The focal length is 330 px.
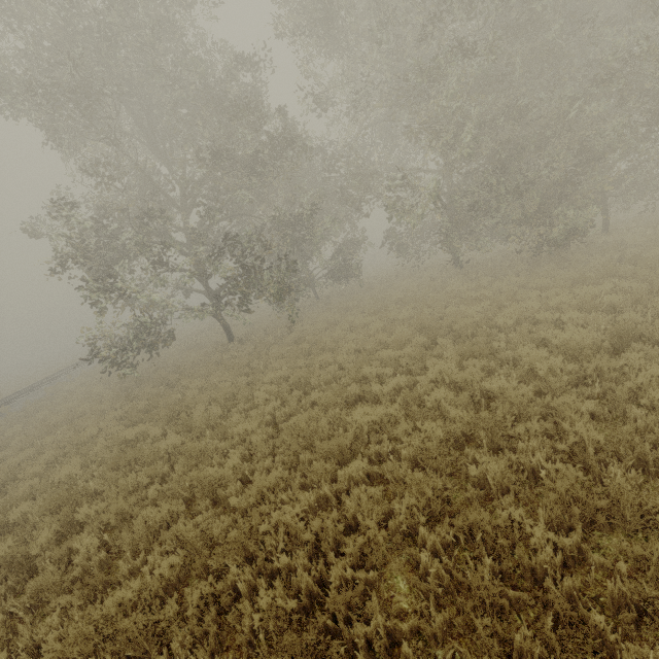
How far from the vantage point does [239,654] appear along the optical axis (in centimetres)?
360

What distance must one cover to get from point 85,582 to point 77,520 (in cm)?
232

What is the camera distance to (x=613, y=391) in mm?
5707

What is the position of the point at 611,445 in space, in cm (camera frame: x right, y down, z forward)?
(373, 153, 436)

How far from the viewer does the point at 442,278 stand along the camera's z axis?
19.5m

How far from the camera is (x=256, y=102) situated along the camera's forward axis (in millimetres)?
13930

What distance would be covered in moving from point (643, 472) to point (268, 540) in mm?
4950

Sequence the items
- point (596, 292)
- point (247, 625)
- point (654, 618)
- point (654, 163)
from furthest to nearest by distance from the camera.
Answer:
point (654, 163) > point (596, 292) > point (247, 625) > point (654, 618)

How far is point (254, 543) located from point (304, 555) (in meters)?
0.95

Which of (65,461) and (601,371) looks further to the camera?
(65,461)

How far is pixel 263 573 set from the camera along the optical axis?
4.29 metres

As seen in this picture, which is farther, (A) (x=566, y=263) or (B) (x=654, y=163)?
(B) (x=654, y=163)

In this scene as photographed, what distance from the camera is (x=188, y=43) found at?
12.7 meters

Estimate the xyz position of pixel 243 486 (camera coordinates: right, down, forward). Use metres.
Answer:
(-1.69, 3.08, 6.47)

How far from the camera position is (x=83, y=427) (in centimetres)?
1252

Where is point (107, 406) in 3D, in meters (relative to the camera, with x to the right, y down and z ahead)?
(-9.36, 3.24, 13.91)

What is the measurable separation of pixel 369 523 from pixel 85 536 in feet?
17.5

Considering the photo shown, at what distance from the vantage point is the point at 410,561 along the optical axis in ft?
13.2

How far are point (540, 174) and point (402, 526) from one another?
1542cm

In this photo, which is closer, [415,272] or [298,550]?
[298,550]

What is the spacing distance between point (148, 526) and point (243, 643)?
11.1 ft

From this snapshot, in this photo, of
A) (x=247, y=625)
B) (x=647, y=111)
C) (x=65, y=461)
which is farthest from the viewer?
(x=647, y=111)

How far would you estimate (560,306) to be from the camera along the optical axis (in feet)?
29.9
